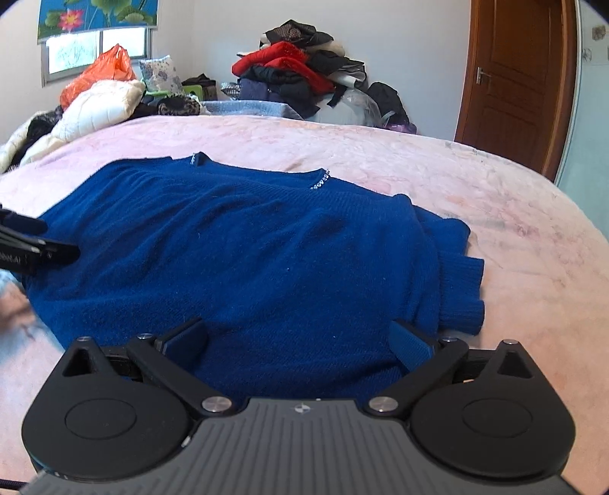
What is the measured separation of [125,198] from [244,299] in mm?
190

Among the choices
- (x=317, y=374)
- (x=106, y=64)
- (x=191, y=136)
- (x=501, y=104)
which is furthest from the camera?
(x=501, y=104)

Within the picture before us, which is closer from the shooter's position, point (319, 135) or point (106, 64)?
point (319, 135)

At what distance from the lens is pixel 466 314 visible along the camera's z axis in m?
0.146

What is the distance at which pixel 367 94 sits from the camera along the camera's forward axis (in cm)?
189.2

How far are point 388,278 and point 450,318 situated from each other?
4.8 cm

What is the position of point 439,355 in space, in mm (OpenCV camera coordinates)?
(43, 32, 77)

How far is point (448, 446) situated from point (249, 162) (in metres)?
0.397

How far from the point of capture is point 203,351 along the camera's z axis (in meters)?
0.134

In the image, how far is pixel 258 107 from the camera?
90.7cm

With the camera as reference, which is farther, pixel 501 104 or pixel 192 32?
pixel 192 32

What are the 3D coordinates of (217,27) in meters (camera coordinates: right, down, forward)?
(-0.840, -2.269, 2.065)

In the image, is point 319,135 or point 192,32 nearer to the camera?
point 319,135

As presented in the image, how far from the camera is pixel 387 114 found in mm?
1797

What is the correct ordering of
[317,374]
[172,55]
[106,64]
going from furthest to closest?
[172,55]
[106,64]
[317,374]

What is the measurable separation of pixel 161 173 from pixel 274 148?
0.209 m

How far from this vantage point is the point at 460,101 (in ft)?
5.810

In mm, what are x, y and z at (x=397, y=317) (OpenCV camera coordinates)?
(54, 35, 152)

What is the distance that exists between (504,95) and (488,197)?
85.06 inches

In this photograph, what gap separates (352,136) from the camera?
0.540 meters

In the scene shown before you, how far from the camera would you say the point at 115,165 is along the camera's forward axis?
0.296 m

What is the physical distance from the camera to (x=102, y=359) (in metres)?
0.066

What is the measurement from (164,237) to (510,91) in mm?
2538
